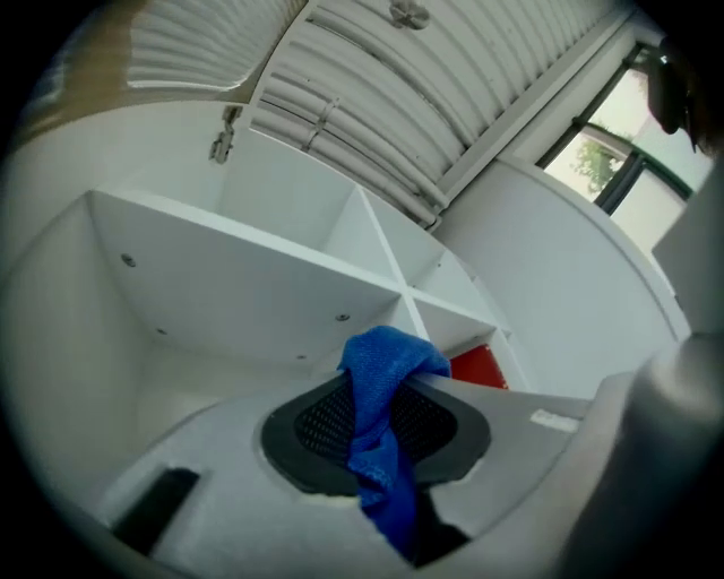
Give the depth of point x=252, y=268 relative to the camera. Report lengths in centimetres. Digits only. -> 10.7
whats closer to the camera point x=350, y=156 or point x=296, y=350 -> point x=296, y=350
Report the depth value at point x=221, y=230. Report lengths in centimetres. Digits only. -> 8.1
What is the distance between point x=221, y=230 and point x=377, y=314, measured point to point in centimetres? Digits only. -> 15.7
